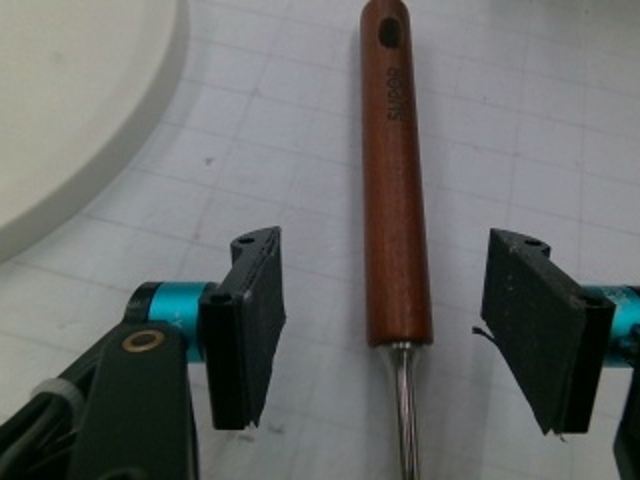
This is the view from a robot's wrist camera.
**Which is the more faraway one, pixel x=423, y=431 or pixel x=579, y=407?**
Comparing pixel x=423, y=431 with pixel x=579, y=407, the object at greater depth is pixel x=423, y=431.

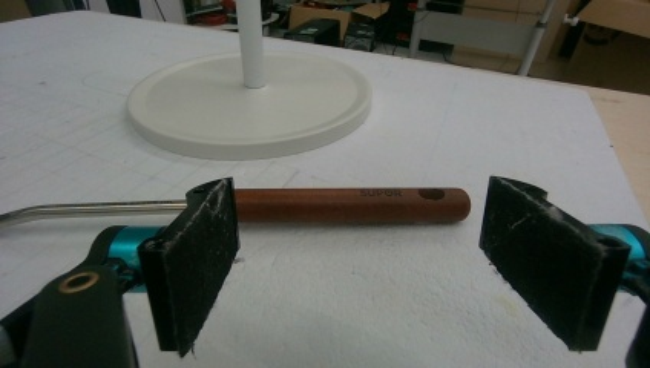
**Which is the more faraway one, pixel x=224, y=241 or pixel x=420, y=37?**
Comparing pixel x=224, y=241 with pixel x=420, y=37, the object at greater depth is pixel x=420, y=37.

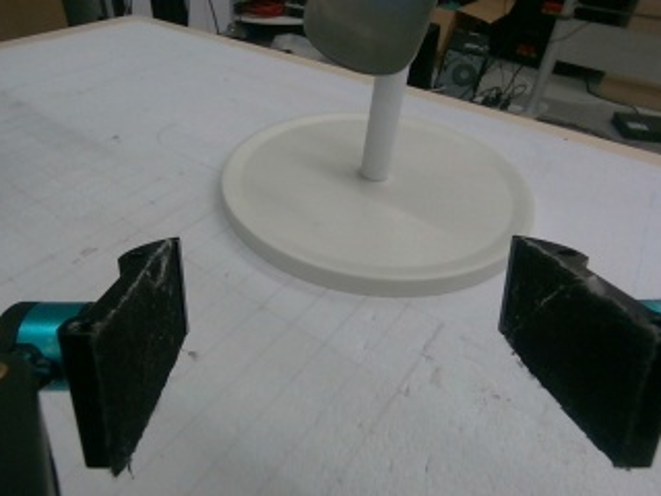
**Which is the more faraway one, pixel x=614, y=83 or pixel x=453, y=257?**
Comparing pixel x=614, y=83 with pixel x=453, y=257, the object at greater depth is pixel x=614, y=83.

